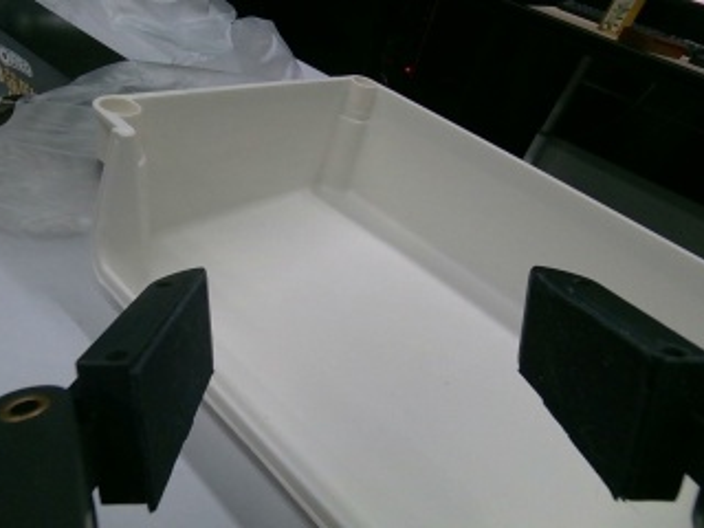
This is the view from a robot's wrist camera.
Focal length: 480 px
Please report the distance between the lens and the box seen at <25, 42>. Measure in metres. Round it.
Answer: 0.28 metres
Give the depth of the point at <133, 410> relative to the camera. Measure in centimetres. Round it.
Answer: 6 centimetres
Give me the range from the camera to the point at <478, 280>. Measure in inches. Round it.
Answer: 12 inches
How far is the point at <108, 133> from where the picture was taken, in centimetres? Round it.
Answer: 19 centimetres
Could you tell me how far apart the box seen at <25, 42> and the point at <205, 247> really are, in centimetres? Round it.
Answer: 17 centimetres
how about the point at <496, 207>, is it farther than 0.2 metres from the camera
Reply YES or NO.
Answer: YES
